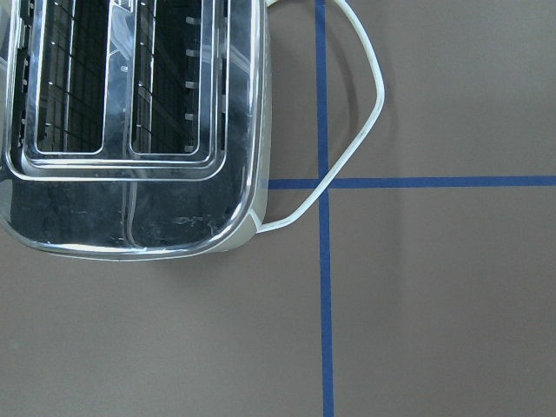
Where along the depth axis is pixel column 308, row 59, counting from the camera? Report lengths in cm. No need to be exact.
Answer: Pixel column 308, row 59 sits about 41cm away.
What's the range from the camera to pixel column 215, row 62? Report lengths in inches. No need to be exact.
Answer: It's about 9in away.
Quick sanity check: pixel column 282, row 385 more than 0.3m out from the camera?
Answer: Yep
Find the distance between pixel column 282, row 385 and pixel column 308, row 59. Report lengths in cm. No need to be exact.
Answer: That's roughly 32cm.
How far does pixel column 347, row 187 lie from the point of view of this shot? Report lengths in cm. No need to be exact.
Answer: 40cm.
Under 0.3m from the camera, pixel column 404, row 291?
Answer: Nope
